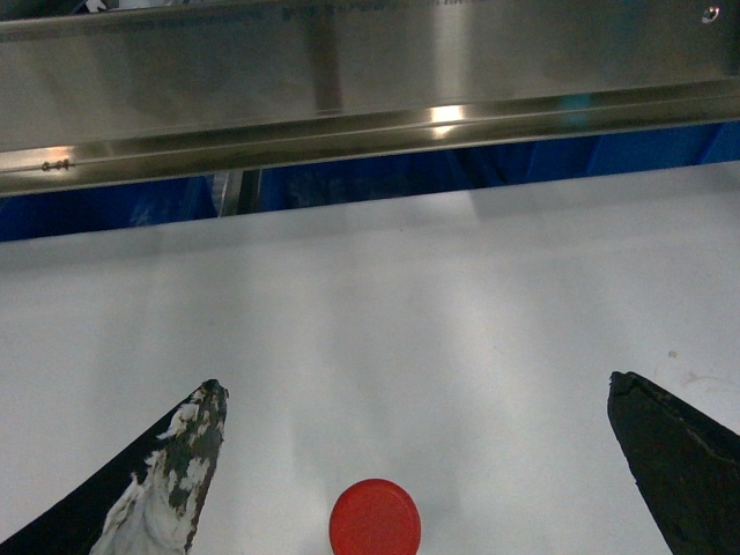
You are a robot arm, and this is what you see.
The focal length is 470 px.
**Question:** How much more must the gripper move forward for its fingers to be level with the red cap? I need it in cm.
**Answer:** 4.1 centimetres

**Question:** What's the lateral misalignment of the red cap relative to the jaws? I need it in cm.
**Answer:** 1.0 centimetres left

